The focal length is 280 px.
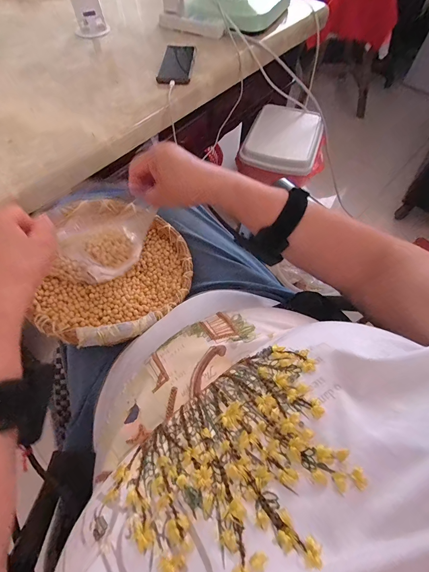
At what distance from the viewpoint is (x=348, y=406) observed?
15.4cm

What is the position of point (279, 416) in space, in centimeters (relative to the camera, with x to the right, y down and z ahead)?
(3.5, 7.0, 15.3)

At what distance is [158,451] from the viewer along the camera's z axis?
0.157 meters

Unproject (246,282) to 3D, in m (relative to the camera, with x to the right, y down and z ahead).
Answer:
(0.048, -0.005, 0.438)

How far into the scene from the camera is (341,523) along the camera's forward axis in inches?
4.86

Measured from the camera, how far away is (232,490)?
0.137m

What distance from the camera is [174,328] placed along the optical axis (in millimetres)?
319

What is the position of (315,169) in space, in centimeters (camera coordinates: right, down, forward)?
(31.4, -36.2, 88.8)

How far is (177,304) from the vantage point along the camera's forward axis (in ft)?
1.264

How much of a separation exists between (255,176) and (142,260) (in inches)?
21.17

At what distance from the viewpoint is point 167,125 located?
0.626 metres

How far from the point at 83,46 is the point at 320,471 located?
1048mm

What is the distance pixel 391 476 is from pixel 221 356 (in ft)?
0.416

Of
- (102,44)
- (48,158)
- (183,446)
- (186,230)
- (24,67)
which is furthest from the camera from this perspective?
(102,44)

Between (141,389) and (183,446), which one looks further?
(141,389)

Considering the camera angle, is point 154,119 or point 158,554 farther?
point 154,119

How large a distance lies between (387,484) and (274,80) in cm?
97.0

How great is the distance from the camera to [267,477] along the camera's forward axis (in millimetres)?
139

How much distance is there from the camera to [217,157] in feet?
3.736

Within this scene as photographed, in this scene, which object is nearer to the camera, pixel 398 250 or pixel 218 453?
pixel 218 453

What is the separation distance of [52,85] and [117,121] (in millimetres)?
208

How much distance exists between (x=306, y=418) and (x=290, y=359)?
35 mm

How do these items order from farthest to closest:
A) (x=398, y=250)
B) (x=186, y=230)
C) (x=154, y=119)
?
(x=154, y=119) > (x=186, y=230) > (x=398, y=250)
